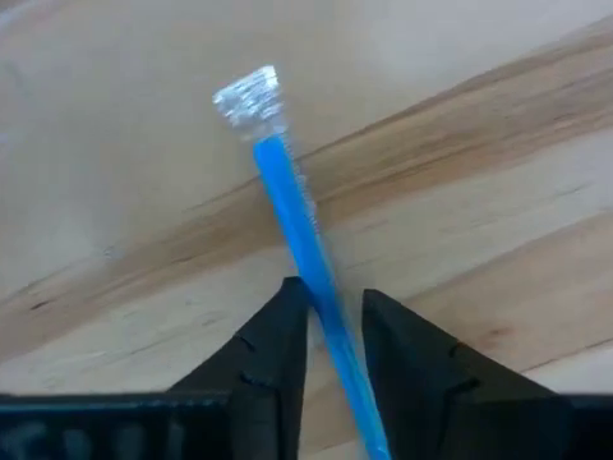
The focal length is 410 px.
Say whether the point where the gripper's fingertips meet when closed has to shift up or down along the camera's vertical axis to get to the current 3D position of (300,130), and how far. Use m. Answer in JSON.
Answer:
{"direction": "up", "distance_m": 0.038}

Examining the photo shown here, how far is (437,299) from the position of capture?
0.088m

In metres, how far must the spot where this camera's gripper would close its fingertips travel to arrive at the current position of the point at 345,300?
0.022

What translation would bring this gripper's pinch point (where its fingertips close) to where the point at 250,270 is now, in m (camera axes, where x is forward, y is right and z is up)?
(-0.024, -0.019, 0.012)

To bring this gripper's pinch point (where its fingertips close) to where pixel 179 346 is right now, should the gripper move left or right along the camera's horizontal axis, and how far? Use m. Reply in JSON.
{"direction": "left", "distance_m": 0.037}

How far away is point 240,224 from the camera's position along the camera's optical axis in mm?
80

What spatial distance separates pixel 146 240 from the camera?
8.3 cm

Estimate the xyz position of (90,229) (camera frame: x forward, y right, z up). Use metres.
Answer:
(0.083, -0.044, 0.000)

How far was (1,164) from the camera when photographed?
7.8 cm

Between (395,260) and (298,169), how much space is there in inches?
1.08

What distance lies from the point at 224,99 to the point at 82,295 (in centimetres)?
5.5

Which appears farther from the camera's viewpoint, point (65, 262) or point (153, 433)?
point (65, 262)

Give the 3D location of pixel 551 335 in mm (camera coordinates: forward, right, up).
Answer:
(91, 54, -23)

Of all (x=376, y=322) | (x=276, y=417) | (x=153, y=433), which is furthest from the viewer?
(x=376, y=322)

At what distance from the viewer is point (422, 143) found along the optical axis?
0.244 feet

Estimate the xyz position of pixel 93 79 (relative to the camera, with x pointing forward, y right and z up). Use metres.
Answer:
(0.071, -0.037, 0.026)

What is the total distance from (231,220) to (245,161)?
1.2 centimetres

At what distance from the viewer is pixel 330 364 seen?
0.092 m

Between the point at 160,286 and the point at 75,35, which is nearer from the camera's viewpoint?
the point at 75,35

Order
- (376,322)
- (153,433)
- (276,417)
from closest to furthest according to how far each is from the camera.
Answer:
(153,433)
(276,417)
(376,322)

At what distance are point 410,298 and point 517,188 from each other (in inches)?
1.19

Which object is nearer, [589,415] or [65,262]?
[589,415]

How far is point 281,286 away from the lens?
0.087 metres

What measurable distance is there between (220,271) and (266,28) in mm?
47

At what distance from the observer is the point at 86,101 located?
72mm

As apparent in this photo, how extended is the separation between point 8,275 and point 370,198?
80 millimetres

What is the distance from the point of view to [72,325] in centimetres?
9.4
